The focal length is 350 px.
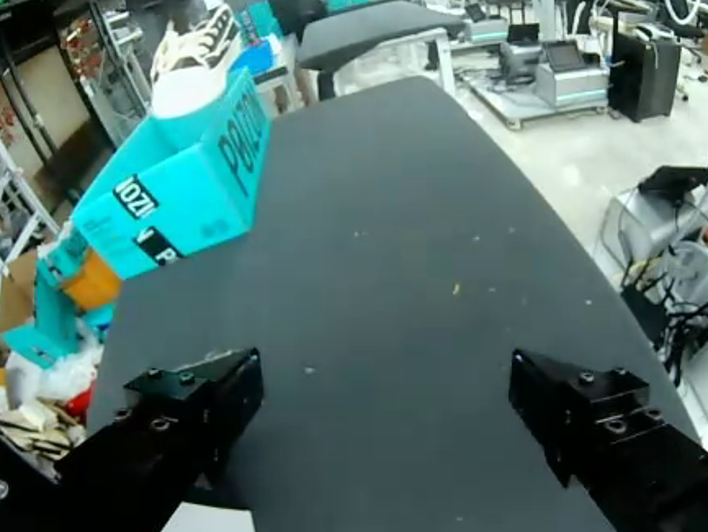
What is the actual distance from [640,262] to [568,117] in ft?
4.349

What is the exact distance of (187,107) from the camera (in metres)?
0.342

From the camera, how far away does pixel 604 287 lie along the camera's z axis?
0.926 feet

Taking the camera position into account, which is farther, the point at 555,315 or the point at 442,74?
the point at 442,74

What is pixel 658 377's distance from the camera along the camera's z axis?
0.681 ft

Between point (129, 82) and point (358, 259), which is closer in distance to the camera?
point (358, 259)

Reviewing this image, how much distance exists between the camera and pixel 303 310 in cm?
38.0

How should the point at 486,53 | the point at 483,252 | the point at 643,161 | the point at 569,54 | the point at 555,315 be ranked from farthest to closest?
the point at 486,53
the point at 569,54
the point at 643,161
the point at 483,252
the point at 555,315

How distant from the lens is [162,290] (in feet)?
1.561

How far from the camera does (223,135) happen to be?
464mm

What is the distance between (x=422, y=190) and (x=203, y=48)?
35.1 cm

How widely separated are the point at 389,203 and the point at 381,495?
1.136 ft

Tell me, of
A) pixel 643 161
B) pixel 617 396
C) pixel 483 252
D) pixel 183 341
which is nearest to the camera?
pixel 617 396

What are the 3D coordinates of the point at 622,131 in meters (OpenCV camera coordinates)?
(1.558, -0.756, 1.455)

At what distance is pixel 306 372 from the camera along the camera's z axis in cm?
32.9

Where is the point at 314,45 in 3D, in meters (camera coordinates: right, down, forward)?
(-0.197, -0.980, 1.317)

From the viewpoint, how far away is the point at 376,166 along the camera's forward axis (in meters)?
0.517

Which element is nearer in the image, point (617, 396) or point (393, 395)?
point (617, 396)

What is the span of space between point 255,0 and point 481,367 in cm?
204.8

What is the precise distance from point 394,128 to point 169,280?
461mm

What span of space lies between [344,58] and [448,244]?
1.142m

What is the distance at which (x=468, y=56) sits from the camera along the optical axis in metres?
2.608

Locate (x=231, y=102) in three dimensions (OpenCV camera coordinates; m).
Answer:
(-0.214, -0.271, 0.514)
